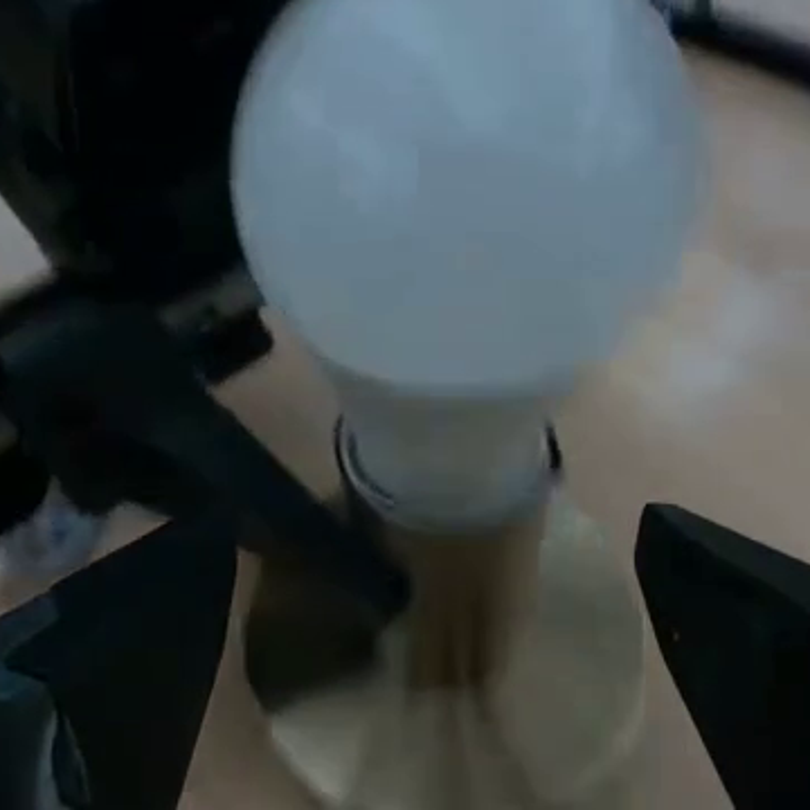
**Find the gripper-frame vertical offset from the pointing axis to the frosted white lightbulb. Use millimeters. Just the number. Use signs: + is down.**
-56

